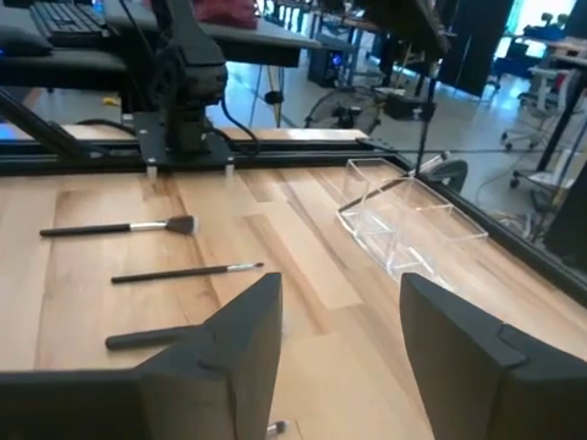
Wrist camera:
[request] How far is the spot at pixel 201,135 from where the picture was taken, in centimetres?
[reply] 56.2 cm.
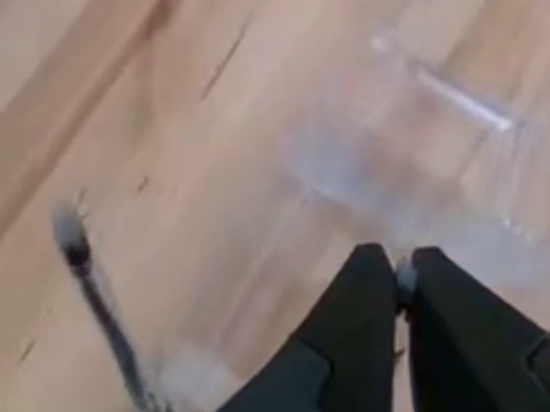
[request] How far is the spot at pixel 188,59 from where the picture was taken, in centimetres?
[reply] 24.7 cm.
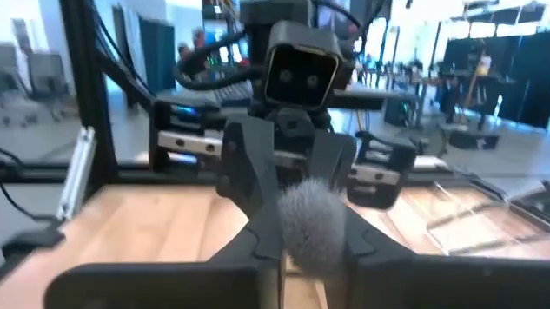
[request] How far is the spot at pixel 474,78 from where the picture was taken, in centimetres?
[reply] 378.9 cm.
